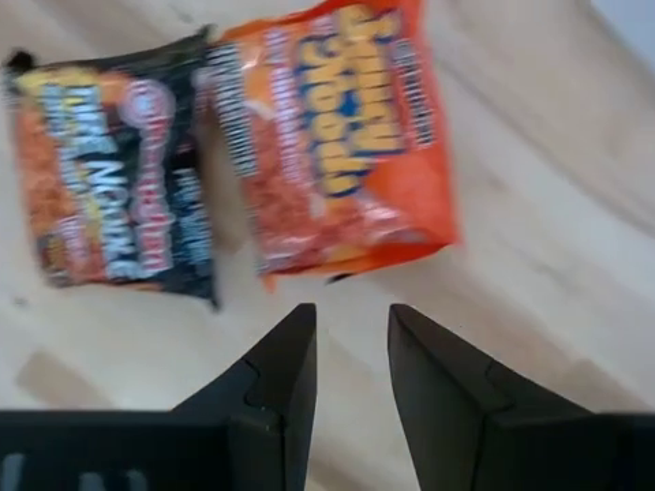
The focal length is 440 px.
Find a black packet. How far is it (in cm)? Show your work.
Position in the image: (116, 172)
Edges: (107, 58), (112, 284)
Apparent span = sqrt((112 - 107)^2 + (284 - 58)^2) = 226 px
Physical span: about 11.7 cm
Distance = focal length * physical span / apparent span = 440 * 11.7 / 226 = 22.8 cm
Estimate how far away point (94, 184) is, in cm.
22.9
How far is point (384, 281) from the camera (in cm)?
25.8
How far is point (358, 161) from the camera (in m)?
0.199
